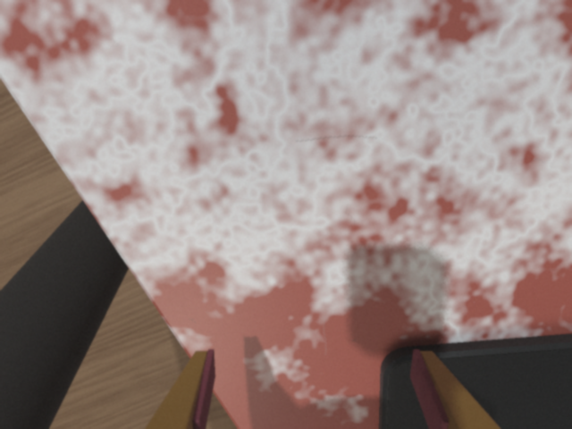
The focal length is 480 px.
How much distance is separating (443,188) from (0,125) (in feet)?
2.78

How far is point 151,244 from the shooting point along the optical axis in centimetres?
17.3

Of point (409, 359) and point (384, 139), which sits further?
point (409, 359)

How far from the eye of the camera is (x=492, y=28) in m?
0.15

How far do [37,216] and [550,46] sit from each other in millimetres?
906

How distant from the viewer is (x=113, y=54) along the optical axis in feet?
0.48

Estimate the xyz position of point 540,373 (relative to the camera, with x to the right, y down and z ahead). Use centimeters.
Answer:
(10.3, 6.4, 19.6)

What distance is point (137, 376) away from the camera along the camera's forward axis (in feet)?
3.40

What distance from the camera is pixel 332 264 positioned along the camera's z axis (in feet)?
0.59

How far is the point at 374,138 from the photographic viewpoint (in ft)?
0.53

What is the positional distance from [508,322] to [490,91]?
94mm

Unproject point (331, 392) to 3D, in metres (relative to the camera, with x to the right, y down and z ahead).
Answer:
(0.019, 0.076, 0.205)

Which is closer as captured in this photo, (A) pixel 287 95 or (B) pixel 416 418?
(A) pixel 287 95

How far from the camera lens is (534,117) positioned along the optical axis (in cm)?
16.1

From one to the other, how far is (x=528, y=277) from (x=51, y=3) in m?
0.19

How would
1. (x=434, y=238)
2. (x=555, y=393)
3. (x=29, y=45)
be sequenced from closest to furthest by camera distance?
(x=29, y=45) → (x=434, y=238) → (x=555, y=393)

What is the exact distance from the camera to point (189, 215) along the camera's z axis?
170 mm
